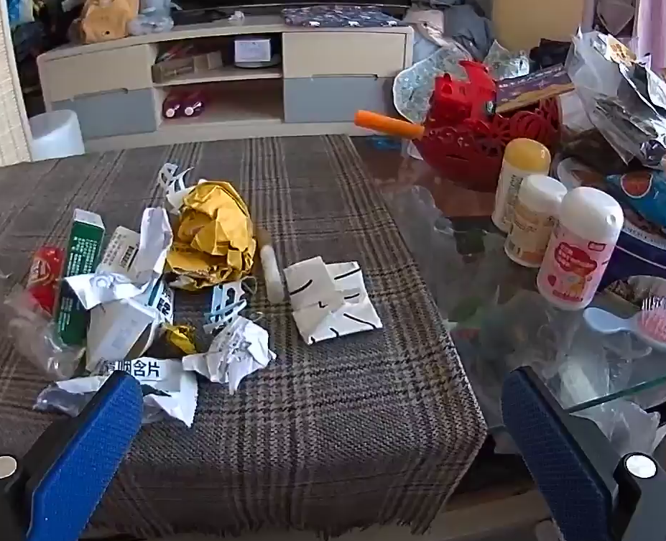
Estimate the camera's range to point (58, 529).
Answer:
6.2 cm
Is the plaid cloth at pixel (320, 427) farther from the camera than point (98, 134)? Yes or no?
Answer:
No
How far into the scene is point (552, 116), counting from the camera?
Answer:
45.4 cm
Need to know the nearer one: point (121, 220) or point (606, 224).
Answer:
Point (606, 224)
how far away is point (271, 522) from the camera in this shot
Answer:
33.3 cm
